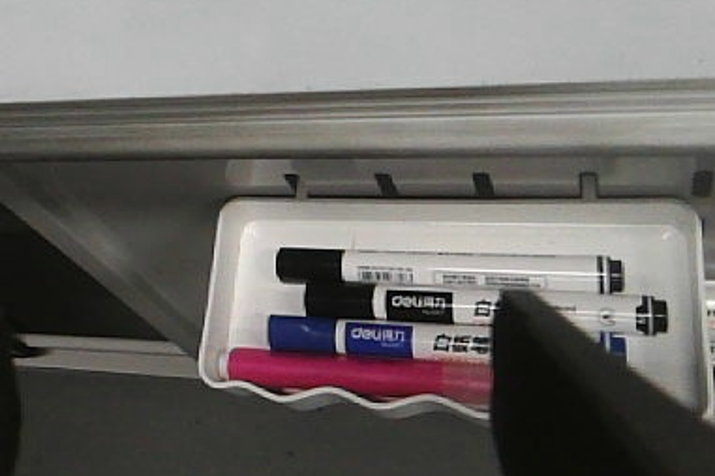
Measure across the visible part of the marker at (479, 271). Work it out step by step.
Real span ≈ 14.4 cm
Endpoints: (276, 266), (621, 275)
Span in the image = √((621 − 276)² + (275 − 266)²) = 345 px
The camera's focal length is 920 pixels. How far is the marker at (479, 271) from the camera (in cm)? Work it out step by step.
Distance = focal length × real span ÷ span in the image = 920 × 14.4 ÷ 345 = 38.4 cm
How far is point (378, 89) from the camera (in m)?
0.256
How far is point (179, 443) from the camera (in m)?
1.138
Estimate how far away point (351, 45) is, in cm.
25.4
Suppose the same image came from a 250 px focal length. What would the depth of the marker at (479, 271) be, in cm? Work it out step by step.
Distance = focal length × real span ÷ span in the image = 250 × 14.4 ÷ 345 = 10.4 cm
